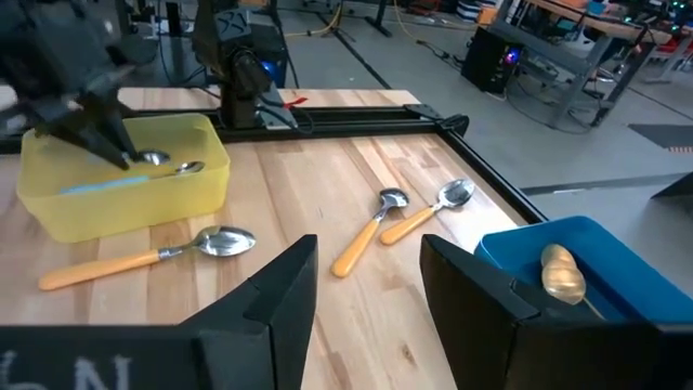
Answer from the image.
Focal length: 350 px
Give the along-axis distance from the fingertip plane to the blue bin at <631, 294>. Give it in m. 0.236 meters more.
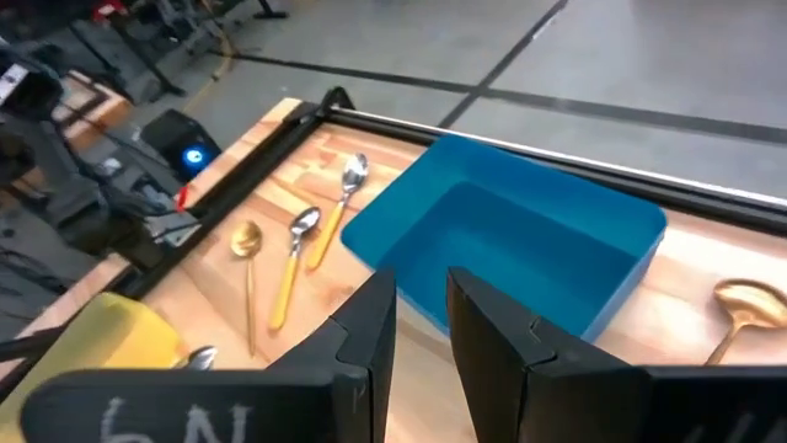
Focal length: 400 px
Give the along-axis distance from the fingertip plane to the gold spoon at <753, 300>. Give it in m. 0.166 meters more.
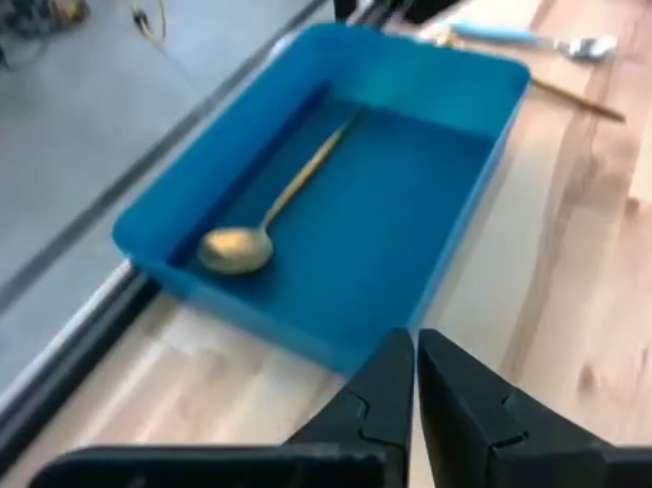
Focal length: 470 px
Give the along-axis distance from the fingertip plane to the blue rectangular bin at <365, 231>. Give it in m. 0.237 meters more.
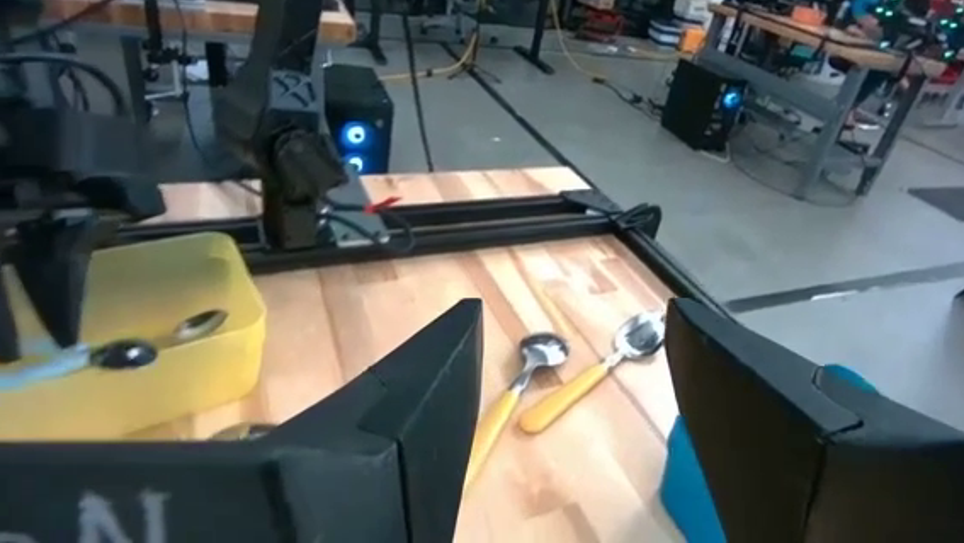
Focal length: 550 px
Give the along-axis distance from the fingertip plane to the blue bin at <684, 489>. Give it in m. 0.174 meters more.
